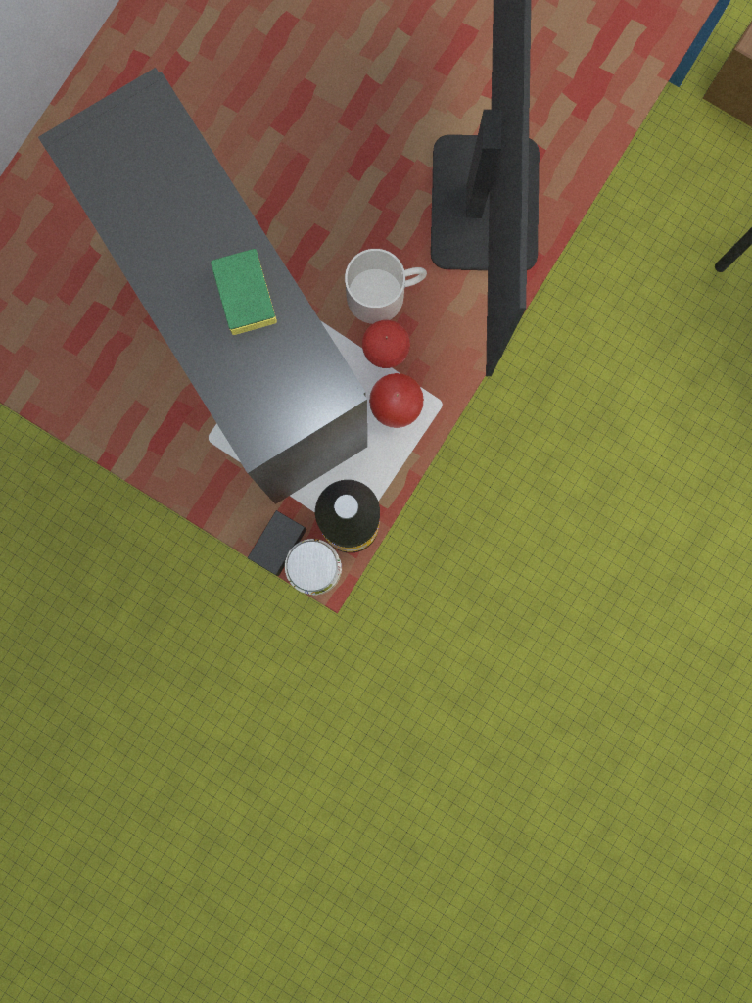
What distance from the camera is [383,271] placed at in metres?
1.78

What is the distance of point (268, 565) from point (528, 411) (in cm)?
117.8

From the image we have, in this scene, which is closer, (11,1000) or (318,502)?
(318,502)

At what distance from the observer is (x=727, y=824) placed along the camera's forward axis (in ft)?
8.52

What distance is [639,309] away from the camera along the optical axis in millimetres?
2714

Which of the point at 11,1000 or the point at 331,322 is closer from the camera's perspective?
the point at 331,322

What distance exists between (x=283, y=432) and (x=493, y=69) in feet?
2.33

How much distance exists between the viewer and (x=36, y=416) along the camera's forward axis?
1.76 m

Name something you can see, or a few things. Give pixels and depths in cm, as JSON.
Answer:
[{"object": "mug", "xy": [377, 285], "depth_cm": 177.5}, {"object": "bottle", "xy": [348, 515], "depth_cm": 143.1}]

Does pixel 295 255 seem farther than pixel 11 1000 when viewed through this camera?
No

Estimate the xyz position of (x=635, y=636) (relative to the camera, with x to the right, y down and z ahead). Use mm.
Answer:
(612, 317, 2638)

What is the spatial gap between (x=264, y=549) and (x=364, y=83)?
2.531 feet

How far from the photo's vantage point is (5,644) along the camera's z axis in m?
2.63

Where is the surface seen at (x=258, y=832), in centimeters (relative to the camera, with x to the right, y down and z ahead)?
(-27.0, 76.4, 259.1)

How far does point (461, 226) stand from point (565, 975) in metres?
1.73

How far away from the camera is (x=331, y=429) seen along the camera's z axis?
141.0 cm

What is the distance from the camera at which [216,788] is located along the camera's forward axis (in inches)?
102.36

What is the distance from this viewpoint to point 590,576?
2651 millimetres
